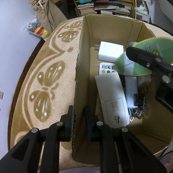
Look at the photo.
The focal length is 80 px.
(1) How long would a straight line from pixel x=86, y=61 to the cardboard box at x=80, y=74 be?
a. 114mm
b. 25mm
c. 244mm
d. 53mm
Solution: d
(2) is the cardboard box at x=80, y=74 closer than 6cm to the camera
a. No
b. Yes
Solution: a
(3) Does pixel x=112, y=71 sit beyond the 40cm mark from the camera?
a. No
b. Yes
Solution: a
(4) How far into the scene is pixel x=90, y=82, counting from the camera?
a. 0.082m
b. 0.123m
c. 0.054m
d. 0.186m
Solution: d
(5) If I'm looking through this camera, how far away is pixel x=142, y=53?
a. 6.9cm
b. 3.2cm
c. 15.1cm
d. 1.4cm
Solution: a
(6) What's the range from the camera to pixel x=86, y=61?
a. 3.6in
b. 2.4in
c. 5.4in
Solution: c
